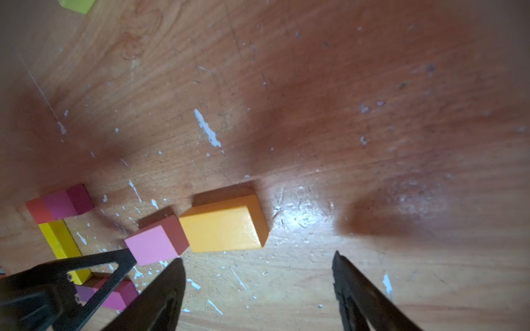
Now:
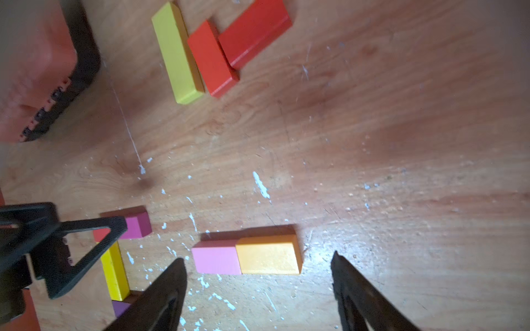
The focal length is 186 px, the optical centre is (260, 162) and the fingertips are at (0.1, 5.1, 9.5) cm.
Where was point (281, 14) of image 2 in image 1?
out of view
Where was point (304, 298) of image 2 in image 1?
[278, 274]
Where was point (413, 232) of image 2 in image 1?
[437, 175]
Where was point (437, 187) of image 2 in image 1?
[490, 93]
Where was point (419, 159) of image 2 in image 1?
[460, 43]
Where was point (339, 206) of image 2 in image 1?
[320, 147]
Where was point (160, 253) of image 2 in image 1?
[110, 231]
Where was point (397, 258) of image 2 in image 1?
[409, 216]
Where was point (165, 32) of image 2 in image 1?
out of view
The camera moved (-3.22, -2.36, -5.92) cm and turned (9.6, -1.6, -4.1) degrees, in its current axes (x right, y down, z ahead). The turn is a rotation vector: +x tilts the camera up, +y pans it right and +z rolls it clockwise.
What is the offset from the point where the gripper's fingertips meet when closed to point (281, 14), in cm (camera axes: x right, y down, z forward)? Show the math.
In image 1: out of view, so can't triangulate
Depth ≈ 14.6 cm
Right of the camera ≈ 1.7 cm
Down from the camera ≈ -10.8 cm
Offset = (right, down, depth) - fingertips = (1.7, -10.8, 14.6) - (0.1, 5.1, 9.5) = (1.6, -15.9, 5.1) cm
Between the fingers? no
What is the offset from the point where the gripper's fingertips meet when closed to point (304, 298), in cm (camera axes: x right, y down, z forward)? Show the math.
In image 1: (278, 274)
Lens distortion: small
Corrected for the turn = (278, 274) rotated by (-9.6, 1.6, 4.1) degrees = (276, 324)
Shift in x = 276 - 304 = -28 px
Pixels from centre = 276 - 260 = 16 px
Depth = (focal length · move right - pixels from centre · move ahead) / shift = (186 · (-3.22) - 16 · (-5.92)) / (-28) = (-598.92 - (-94.72)) / (-28) = -504.2 / (-28) = 18.0 cm
Right of the camera ≈ 4.3 cm
Down from the camera ≈ 12.3 cm
Offset = (right, down, depth) - fingertips = (4.3, 12.3, 18.0) - (0.1, 5.1, 9.5) = (4.2, 7.2, 8.5) cm
Between the fingers? no
